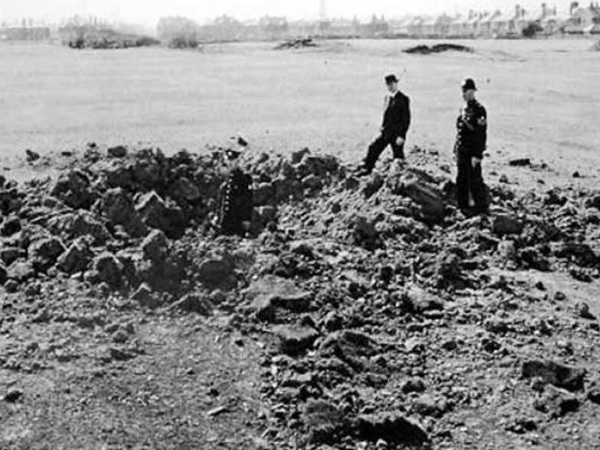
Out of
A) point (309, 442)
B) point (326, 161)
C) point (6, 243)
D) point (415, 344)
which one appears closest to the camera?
point (309, 442)

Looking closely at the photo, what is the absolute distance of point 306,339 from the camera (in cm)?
725

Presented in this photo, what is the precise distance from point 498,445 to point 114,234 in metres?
5.15

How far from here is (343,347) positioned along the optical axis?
7.02 meters

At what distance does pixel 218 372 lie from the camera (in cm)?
690

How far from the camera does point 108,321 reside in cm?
759

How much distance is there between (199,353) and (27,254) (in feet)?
9.14

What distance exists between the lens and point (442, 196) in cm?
1068

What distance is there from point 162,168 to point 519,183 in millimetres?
5509

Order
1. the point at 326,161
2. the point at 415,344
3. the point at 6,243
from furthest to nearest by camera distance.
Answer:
1. the point at 326,161
2. the point at 6,243
3. the point at 415,344

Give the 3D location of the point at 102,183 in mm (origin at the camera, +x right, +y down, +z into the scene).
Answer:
(-2458, -520, 10548)

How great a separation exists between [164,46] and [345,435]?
50987 millimetres

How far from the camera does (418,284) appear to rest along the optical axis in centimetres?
855

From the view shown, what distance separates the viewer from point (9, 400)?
6312 millimetres

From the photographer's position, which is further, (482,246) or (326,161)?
(326,161)

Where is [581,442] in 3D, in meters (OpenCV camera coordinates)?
(1.93, 1.49, 5.91)

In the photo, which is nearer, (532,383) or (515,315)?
(532,383)

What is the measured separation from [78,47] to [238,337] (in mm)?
49462

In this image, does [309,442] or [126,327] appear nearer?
[309,442]

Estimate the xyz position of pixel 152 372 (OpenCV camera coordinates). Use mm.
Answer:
(-1190, 1186, 6846)

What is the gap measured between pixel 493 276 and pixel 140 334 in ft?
11.9

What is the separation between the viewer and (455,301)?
27.0ft

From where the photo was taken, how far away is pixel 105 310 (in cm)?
778
